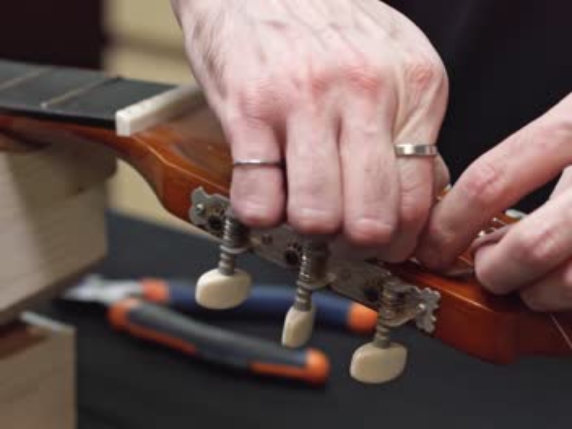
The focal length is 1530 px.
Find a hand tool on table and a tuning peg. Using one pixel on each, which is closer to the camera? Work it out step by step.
Hand tool on table: pixel (192, 332), depth ~ 76.2 cm
Tuning peg: pixel (304, 294), depth ~ 58.3 cm
Depths: 58.3 < 76.2
Answer: tuning peg
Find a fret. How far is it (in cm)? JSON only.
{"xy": [75, 93], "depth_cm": 68.4}
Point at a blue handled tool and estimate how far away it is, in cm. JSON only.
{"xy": [246, 309], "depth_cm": 80.1}
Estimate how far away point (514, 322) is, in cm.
56.4
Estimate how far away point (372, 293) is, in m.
0.578
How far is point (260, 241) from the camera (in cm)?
58.8
